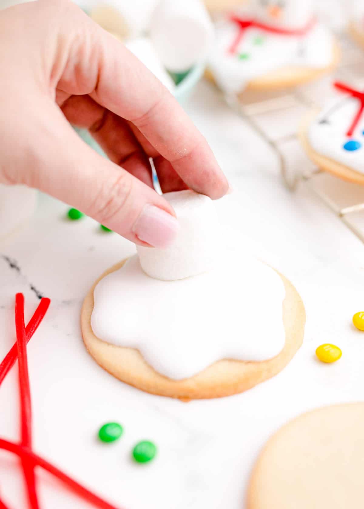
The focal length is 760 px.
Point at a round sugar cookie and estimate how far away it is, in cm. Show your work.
Position in the image: (209, 376)
Edges: (96, 360), (296, 350)
Size in pixels = sqrt((296 - 96)^2 + (360 - 350)^2) = 200 px
Real size ≈ 7.0 cm
Depth = focal length * real size / size in pixels = 760 * 7.0 / 200 = 26.6 cm
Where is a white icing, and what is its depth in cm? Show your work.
Position in the image: (192, 315)
Edges: (91, 318), (281, 315)
Size in pixels = sqrt((281 - 91)^2 + (318 - 315)^2) = 190 px
Real size ≈ 6.8 cm
Depth = focal length * real size / size in pixels = 760 * 6.8 / 190 = 27.2 cm
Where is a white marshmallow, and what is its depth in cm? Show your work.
Position in the image: (187, 240)
Edges: (165, 280), (208, 197)
Size in pixels = sqrt((208 - 165)^2 + (280 - 197)^2) = 93 px
Real size ≈ 3.4 cm
Depth = focal length * real size / size in pixels = 760 * 3.4 / 93 = 27.8 cm
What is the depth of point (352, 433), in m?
0.24
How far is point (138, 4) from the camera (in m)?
0.38
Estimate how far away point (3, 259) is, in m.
0.32
